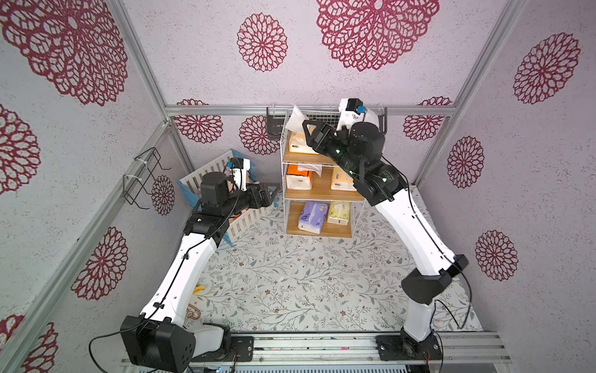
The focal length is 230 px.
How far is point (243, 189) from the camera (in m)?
0.637
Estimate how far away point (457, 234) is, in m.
0.985
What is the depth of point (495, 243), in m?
0.798
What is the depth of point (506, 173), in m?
0.753
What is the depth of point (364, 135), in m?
0.447
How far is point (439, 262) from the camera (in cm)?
45.5
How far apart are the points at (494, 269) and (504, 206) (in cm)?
21.9
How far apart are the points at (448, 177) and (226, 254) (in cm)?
103.8
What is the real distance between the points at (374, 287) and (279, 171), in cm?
57.2
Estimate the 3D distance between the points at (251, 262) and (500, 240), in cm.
90.4
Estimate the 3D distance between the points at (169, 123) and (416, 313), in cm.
110.9
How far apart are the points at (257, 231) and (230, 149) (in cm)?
40.8
